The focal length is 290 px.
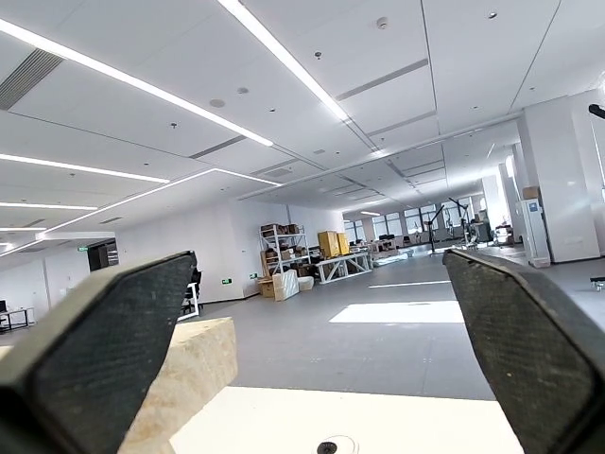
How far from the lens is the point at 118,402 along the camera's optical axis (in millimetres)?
62

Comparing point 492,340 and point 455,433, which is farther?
point 455,433

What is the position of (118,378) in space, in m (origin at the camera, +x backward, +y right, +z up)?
(-0.063, -0.043, -0.030)

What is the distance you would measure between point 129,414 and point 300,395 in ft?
1.644

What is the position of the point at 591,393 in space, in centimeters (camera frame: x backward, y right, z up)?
(-4.7, 4.6, -2.6)

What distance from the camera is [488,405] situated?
1.293ft

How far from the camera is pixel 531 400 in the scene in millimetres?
60

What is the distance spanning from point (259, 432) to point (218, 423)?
89 millimetres

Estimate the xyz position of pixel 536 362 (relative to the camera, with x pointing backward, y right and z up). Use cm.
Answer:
(-5.9, 4.5, -2.5)

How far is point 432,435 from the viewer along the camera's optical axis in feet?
1.168

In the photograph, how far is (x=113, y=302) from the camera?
61 mm

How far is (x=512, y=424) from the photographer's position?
0.218ft

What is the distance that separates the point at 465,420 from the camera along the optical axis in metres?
0.371

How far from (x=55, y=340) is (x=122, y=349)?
0.61 inches

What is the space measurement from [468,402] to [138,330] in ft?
1.555

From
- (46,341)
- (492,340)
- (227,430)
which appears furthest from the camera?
(227,430)

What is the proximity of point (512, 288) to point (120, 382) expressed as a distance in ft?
0.292

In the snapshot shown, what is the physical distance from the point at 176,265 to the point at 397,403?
455mm

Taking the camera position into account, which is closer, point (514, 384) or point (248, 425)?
point (514, 384)

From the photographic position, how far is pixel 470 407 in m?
0.395

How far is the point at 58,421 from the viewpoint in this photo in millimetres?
49

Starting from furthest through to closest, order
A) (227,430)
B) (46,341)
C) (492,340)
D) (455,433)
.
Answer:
(227,430), (455,433), (492,340), (46,341)
